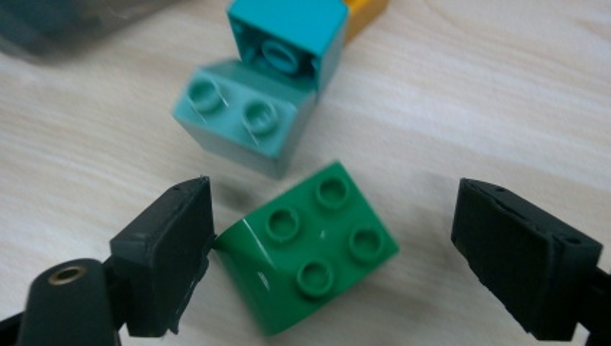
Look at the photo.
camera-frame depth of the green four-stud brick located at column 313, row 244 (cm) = 8.2
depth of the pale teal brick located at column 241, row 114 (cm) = 8.1
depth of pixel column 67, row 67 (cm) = 12.1
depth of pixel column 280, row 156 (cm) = 8.8
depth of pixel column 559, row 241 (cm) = 5.7
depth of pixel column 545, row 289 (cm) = 5.9
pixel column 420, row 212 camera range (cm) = 11.0
